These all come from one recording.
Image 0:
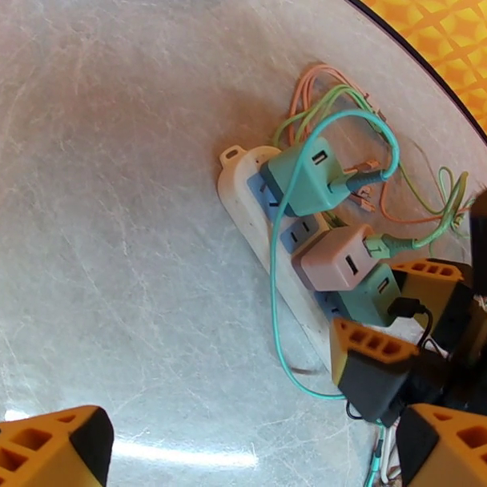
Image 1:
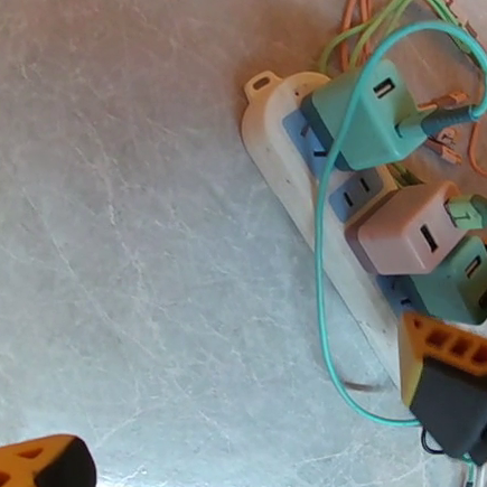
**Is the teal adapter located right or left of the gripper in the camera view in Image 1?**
right

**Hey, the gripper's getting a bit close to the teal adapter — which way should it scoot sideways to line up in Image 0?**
right

